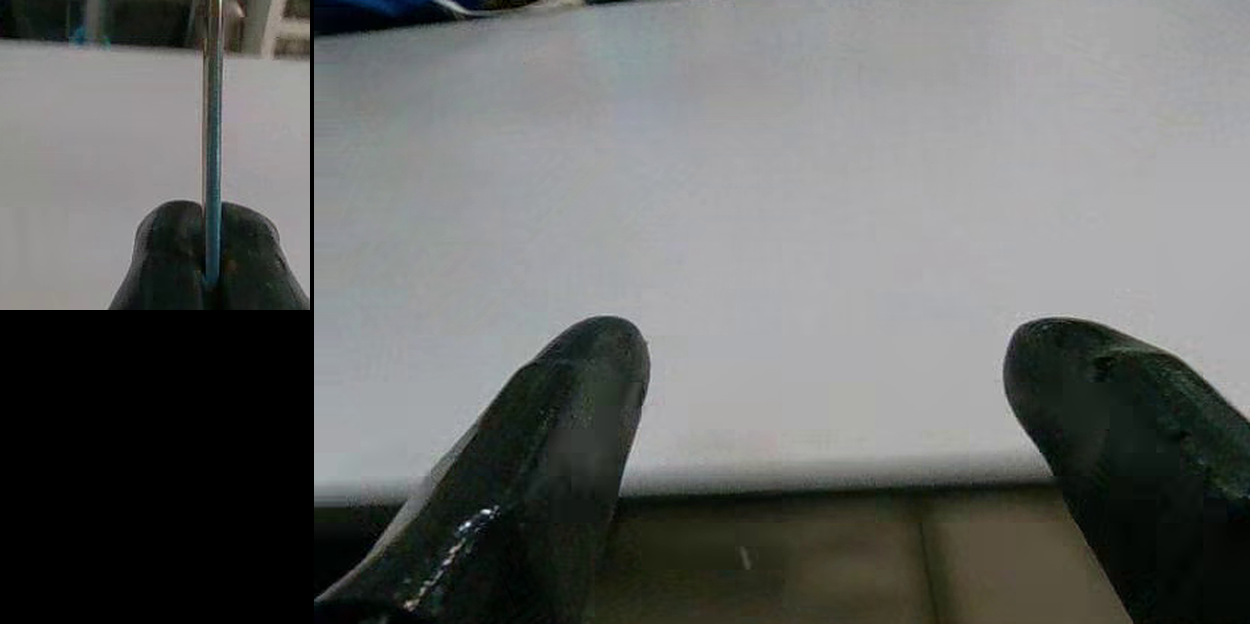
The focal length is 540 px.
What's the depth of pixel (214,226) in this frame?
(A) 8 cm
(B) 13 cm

A

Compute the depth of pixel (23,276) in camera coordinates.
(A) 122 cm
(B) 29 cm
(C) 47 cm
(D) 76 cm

B

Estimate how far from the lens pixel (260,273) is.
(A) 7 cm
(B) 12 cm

A

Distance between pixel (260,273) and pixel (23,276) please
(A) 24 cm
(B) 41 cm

A

